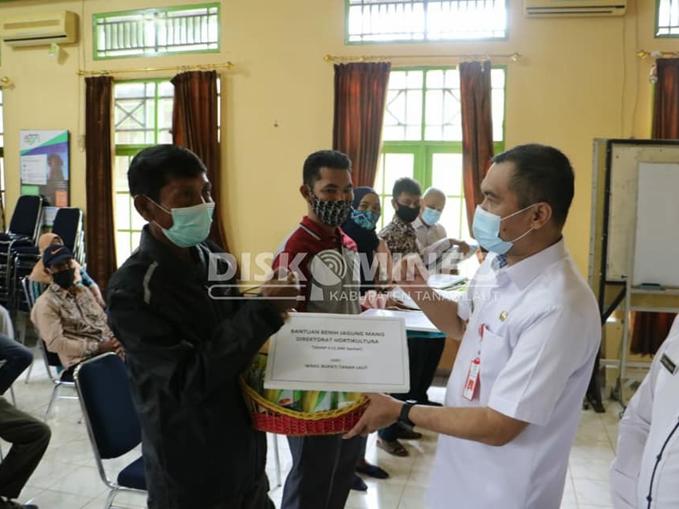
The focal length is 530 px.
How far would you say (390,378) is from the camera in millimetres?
1253

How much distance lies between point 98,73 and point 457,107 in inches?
168

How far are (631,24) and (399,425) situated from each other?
4371mm

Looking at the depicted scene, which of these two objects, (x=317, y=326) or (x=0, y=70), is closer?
(x=317, y=326)

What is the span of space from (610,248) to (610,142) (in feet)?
2.61

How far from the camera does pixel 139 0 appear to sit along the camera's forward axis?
245 inches

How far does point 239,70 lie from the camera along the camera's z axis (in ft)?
19.6

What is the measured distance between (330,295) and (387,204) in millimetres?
3872

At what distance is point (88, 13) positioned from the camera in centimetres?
642

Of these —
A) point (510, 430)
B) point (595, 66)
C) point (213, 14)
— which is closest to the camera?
point (510, 430)

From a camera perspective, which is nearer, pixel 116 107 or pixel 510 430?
pixel 510 430

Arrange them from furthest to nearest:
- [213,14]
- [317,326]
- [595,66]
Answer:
1. [213,14]
2. [595,66]
3. [317,326]

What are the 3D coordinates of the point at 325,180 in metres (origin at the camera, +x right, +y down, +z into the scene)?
(-0.06, -0.30, 2.17)

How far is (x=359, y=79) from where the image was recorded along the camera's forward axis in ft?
18.2

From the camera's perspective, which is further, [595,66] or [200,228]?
[595,66]

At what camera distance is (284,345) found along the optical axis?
1.29 metres

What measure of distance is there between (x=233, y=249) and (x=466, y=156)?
282 centimetres

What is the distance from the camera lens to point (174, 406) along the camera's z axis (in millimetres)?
1204

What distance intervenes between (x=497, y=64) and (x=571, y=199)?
460 cm

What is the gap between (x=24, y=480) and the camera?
255 centimetres

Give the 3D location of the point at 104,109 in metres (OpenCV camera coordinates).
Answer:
(-2.80, -1.73, 6.40)

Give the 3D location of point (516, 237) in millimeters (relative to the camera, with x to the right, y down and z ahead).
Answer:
(418, -39, 1236)

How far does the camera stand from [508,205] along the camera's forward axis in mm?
1207
